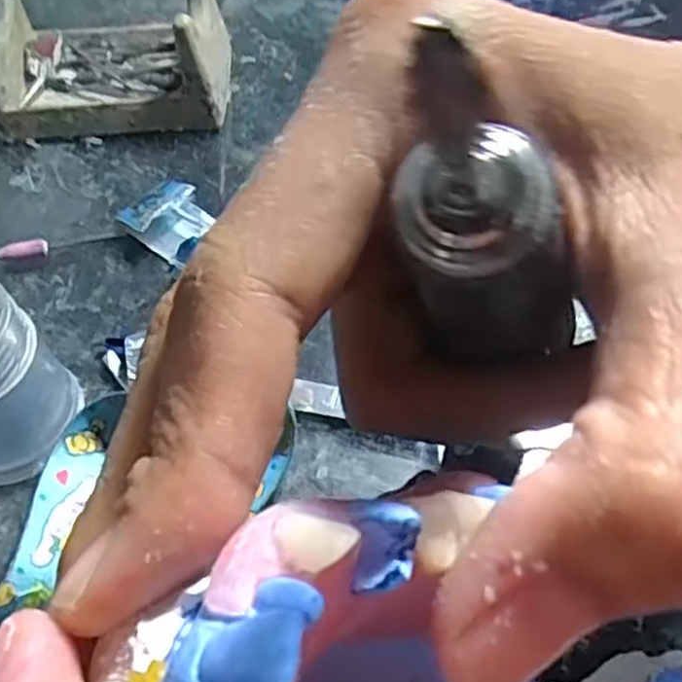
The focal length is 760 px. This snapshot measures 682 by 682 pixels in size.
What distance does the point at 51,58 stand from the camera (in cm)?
32.6

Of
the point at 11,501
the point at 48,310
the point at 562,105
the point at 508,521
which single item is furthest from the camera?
the point at 48,310

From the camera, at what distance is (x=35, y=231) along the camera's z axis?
28.7cm

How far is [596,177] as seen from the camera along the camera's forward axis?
0.097 m

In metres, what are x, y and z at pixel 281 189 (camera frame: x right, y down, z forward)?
(-0.007, -0.017, 0.087)

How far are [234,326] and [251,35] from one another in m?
0.317

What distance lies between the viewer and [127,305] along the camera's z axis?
26.4 centimetres

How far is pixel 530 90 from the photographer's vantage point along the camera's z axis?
96 millimetres

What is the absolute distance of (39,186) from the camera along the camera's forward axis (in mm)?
300

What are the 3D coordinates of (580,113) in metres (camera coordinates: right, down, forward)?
(0.030, -0.028, 0.097)

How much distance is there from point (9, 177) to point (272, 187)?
0.253 m

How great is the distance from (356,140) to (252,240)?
17mm

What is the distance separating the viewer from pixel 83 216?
0.290 meters

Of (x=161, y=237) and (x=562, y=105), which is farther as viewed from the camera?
(x=161, y=237)

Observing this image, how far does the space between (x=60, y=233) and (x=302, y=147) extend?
0.725 ft

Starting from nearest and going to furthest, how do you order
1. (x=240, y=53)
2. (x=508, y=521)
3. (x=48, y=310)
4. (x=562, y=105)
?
(x=508, y=521) → (x=562, y=105) → (x=48, y=310) → (x=240, y=53)

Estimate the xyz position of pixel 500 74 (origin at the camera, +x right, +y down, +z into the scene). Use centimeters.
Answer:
(1.9, -3.2, 9.4)

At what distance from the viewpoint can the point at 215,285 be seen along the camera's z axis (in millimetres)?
83

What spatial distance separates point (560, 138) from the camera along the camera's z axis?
9.7 cm

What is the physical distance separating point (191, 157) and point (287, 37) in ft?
0.295

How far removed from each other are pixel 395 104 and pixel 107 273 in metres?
0.204

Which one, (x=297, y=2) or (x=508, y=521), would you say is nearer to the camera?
(x=508, y=521)

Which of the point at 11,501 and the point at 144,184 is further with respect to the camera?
the point at 144,184
